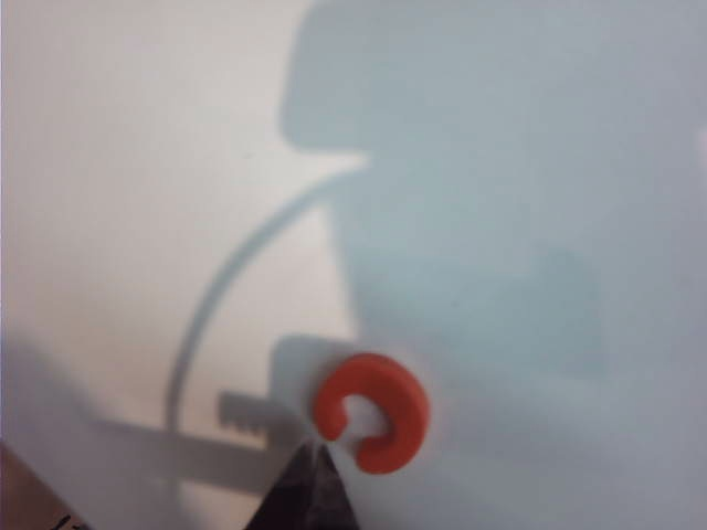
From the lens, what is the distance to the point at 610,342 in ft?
0.30

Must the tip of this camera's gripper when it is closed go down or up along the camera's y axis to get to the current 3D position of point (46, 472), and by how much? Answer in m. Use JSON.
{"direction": "down", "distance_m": 0.020}

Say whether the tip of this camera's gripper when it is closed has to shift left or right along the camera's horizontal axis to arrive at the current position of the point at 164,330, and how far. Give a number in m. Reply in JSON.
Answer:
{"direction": "left", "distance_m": 0.038}

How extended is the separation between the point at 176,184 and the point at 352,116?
0.04 m

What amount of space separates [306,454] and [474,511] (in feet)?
0.13

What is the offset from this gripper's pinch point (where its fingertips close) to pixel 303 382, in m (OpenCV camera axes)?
(-0.004, -0.011, 0.016)

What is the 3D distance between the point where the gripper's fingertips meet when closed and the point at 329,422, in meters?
0.01

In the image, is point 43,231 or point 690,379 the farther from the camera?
point 43,231

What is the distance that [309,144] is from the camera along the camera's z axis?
10.3cm

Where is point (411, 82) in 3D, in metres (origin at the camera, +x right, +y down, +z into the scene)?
(0.010, -0.034, 0.095)

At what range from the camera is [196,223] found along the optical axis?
113 millimetres

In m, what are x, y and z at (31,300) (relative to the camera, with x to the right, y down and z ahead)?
(-0.084, 0.010, 0.130)

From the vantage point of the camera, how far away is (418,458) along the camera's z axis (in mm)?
107

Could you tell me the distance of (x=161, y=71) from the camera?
10.9cm

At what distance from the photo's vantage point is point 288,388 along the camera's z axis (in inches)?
4.44

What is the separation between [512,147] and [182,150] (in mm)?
69

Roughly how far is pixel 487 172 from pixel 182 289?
7.2 cm

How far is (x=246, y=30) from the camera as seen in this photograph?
103 mm

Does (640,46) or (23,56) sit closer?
(640,46)

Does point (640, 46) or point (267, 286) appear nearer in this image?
point (640, 46)

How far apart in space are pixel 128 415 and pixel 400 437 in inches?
2.77

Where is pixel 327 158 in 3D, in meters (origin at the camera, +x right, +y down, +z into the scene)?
(-0.007, -0.021, 0.102)

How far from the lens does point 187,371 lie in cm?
12.0

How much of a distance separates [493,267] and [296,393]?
5.1 centimetres

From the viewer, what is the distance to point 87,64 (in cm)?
11.4
